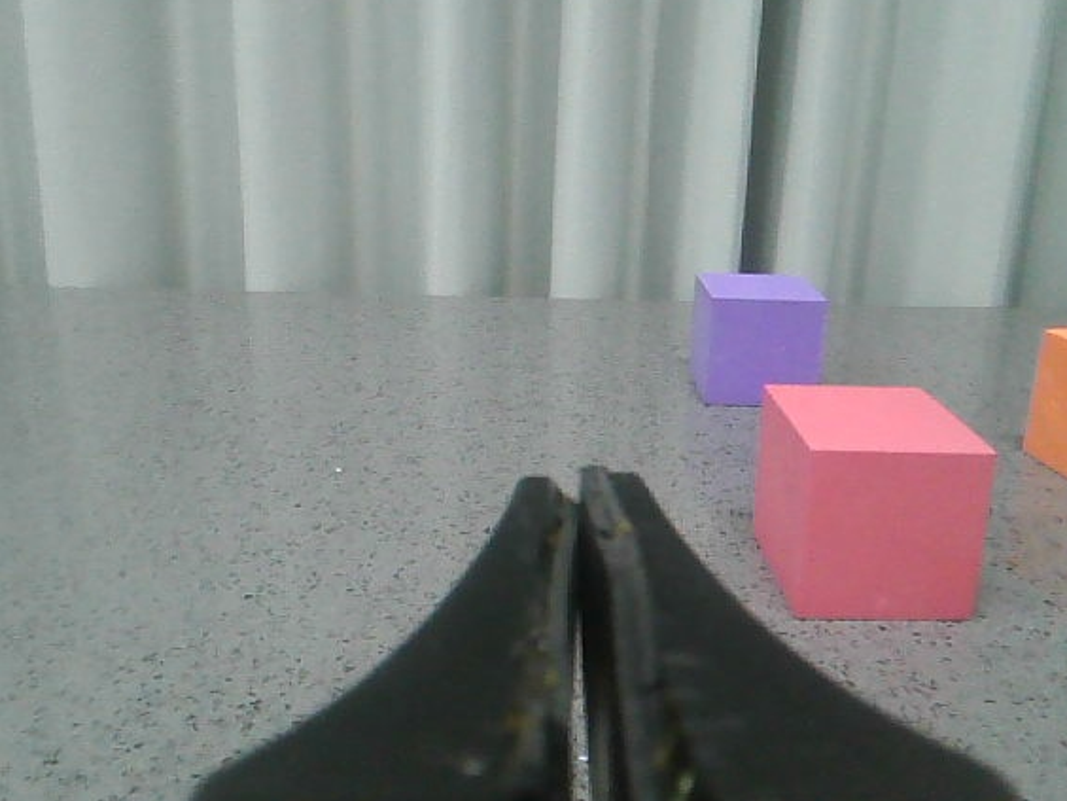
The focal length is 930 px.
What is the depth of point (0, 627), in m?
0.289
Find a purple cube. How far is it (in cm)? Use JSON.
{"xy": [759, 320], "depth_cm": 48.3}
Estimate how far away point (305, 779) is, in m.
0.054
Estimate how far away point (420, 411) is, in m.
0.472
